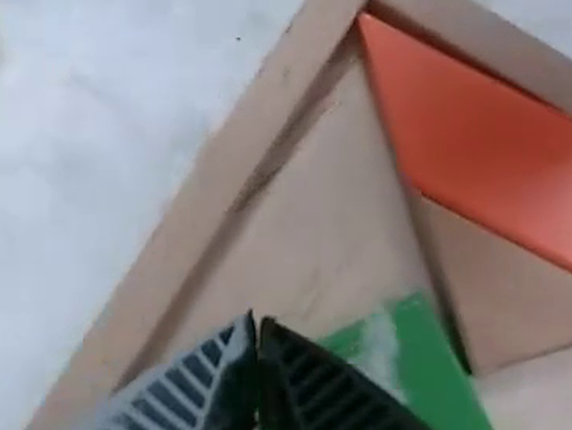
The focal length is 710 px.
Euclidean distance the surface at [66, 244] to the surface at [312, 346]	5 cm
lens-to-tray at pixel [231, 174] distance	13 cm
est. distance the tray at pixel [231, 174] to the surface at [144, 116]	2 cm
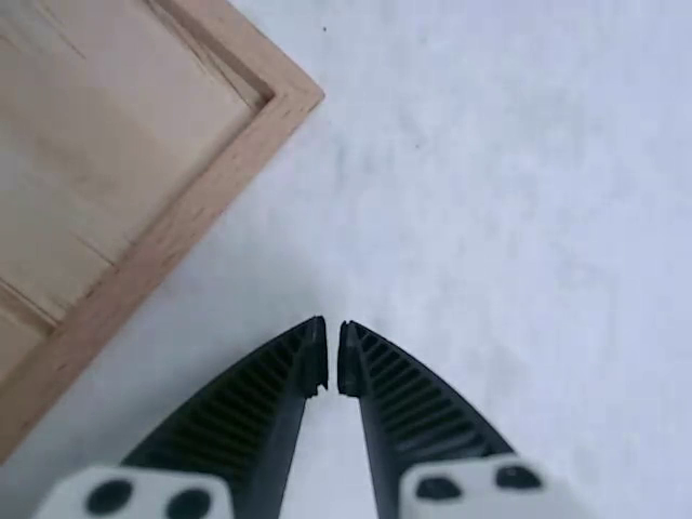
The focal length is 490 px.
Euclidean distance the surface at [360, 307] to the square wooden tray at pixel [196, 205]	5 cm
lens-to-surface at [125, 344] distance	13 cm
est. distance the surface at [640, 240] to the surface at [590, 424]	6 cm
